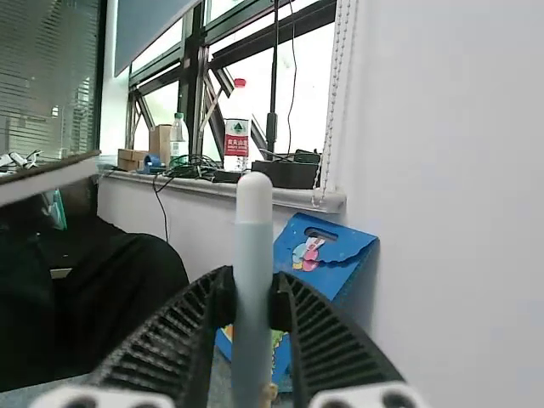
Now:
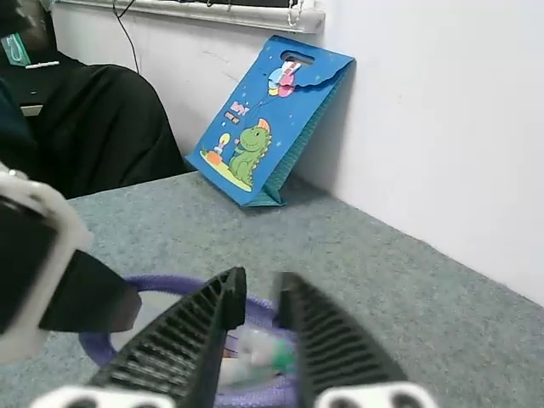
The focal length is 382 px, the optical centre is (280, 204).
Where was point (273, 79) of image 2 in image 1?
[297, 253]
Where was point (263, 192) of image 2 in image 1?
[286, 375]
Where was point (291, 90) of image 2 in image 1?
[316, 265]
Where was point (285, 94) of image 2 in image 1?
[309, 269]
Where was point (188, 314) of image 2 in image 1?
on the gripper
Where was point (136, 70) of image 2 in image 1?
[165, 238]
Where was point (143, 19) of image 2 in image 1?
[178, 194]
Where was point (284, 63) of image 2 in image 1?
[308, 238]
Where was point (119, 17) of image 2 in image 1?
[157, 191]
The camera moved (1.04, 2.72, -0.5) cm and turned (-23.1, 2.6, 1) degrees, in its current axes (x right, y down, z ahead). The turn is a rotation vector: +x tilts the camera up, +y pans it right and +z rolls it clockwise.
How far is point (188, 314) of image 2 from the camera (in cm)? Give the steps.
Same point in image 1: it moves with the camera, so can't triangulate
Depth by eye ~ 9.9 cm
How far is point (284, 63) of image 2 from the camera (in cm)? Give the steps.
Same point in image 1: (308, 238)
Lens distortion: small
With the camera's turn undone = (308, 238) rotated by (23.1, -2.6, -1) degrees = (291, 79)
Parallax in y = 79 - 63 = 16 px
Pixels from centre = 79 - 204 = -125 px
Depth = (focal length * move down - pixels from centre * move ahead) / parallax = (382 * 2.72 - (-125) * (-0.5)) / 16 = (1039.04 - 62.5) / 16 = 976.54 / 16 = 61.0 cm
